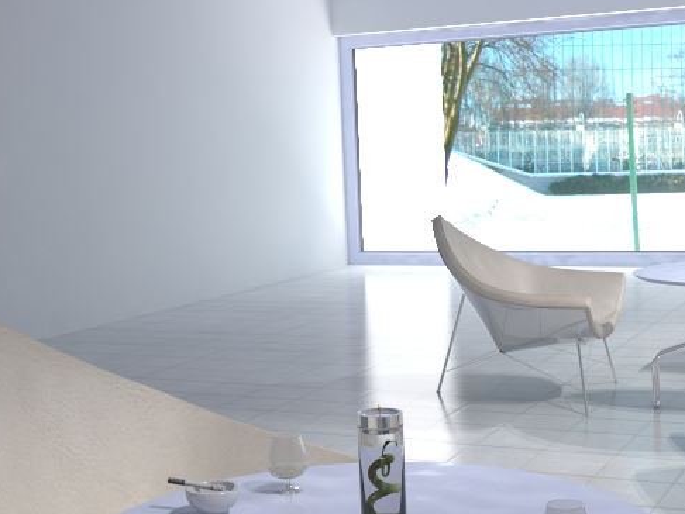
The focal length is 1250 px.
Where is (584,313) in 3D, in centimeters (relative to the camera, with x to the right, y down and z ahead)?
(91, 21, 470)

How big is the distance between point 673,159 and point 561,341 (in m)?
6.81

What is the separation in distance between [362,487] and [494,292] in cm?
316

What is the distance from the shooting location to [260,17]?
31.6ft

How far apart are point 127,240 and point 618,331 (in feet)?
10.6

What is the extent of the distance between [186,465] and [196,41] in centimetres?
653

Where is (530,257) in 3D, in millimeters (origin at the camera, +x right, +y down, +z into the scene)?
(1545, -2, 10267)

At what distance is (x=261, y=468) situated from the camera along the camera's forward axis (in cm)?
258

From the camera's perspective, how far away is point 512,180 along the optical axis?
11984 mm

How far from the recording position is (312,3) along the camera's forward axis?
409 inches

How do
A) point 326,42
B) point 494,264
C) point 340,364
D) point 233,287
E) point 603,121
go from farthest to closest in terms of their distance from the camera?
point 603,121, point 326,42, point 233,287, point 340,364, point 494,264

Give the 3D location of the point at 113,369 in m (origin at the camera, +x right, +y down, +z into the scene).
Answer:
(-1.14, 0.56, 6.26)

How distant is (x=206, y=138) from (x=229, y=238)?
2.56 feet

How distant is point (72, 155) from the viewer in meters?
7.61

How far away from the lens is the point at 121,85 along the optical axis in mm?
8049

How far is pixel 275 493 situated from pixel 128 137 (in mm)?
6352

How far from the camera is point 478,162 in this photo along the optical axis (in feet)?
39.8

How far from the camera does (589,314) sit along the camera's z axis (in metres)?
4.71

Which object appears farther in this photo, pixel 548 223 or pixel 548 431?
pixel 548 223

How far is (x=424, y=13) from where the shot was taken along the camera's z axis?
33.8 feet

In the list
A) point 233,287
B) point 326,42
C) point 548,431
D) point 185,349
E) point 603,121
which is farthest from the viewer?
point 603,121

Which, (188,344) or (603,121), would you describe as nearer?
(188,344)

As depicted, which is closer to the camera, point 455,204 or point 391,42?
point 391,42
